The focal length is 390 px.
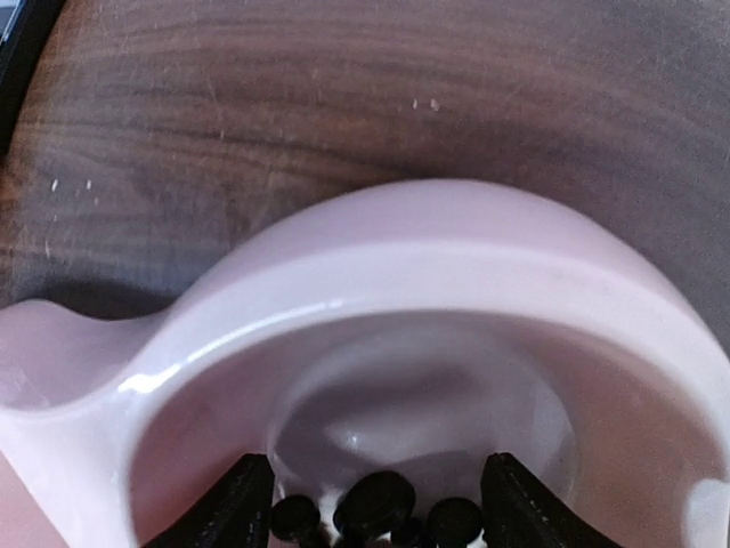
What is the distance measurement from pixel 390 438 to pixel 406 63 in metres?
0.097

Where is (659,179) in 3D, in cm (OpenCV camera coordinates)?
(7.9, -2.5, 8.3)

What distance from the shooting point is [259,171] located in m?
0.098

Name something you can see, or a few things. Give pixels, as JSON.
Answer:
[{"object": "pink double-bowl plastic dish", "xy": [456, 257]}]

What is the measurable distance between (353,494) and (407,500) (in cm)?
1.4

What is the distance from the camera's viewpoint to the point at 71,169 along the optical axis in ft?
0.353

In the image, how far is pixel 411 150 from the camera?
0.092 metres

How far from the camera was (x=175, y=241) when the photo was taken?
103 millimetres

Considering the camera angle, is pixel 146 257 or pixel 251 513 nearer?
pixel 251 513

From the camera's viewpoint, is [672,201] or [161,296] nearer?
[672,201]

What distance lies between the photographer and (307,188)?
97mm

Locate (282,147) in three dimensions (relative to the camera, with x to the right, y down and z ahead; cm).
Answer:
(-2.3, -3.2, 9.7)

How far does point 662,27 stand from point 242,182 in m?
0.134

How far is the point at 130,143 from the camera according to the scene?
0.103 m

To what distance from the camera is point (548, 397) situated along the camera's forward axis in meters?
0.088

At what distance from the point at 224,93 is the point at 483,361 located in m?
0.100

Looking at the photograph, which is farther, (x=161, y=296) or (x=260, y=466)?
(x=161, y=296)

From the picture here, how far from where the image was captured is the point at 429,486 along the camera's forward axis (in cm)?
9.3
